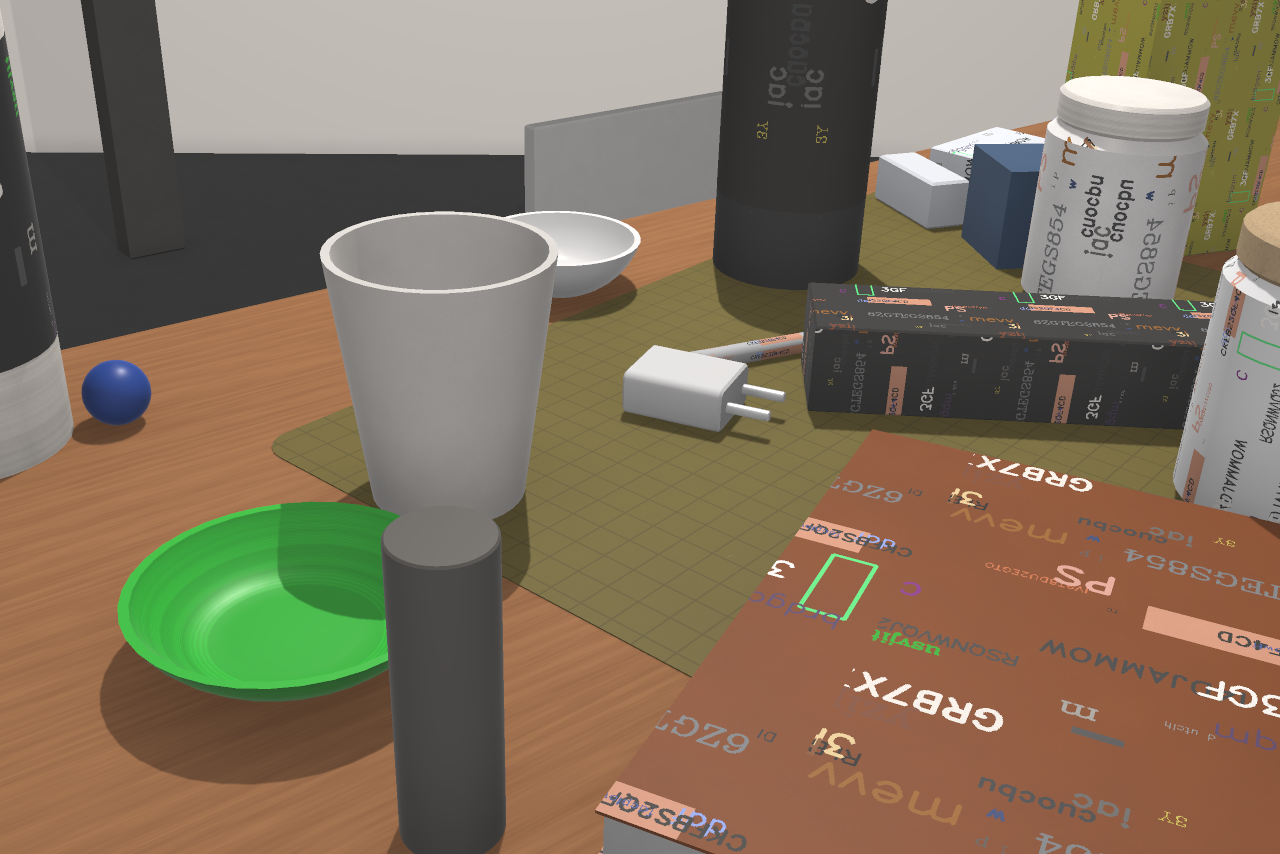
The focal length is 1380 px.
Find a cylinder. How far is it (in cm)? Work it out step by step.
Position in the image: (446, 678)
Edges: (390, 681), (503, 679)
Span in the image = sqrt((503 - 390)^2 + (681 - 679)^2) = 113 px
Physical span: about 2.6 cm
Distance = focal length * physical span / span in the image = 1380 * 2.6 / 113 = 31.8 cm
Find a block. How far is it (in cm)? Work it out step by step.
Position in the image: (921, 190)
Edges: (907, 216), (935, 163)
Span in the image = sqrt((935 - 907)^2 + (216 - 163)^2) = 60 px
Physical span: about 3.4 cm
Distance = focal length * physical span / span in the image = 1380 * 3.4 / 60 = 78.2 cm
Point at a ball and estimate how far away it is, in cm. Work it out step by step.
Position in the image: (116, 392)
Edges: (116, 360), (116, 424)
Span in the image = 424 - 360 = 64 px
Physical span: about 2.4 cm
Distance = focal length * physical span / span in the image = 1380 * 2.4 / 64 = 51.8 cm
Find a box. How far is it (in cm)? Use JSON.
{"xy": [1002, 355], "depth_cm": 55.1}
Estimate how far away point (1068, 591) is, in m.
0.42
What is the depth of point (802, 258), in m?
0.68
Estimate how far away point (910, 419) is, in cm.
56.4
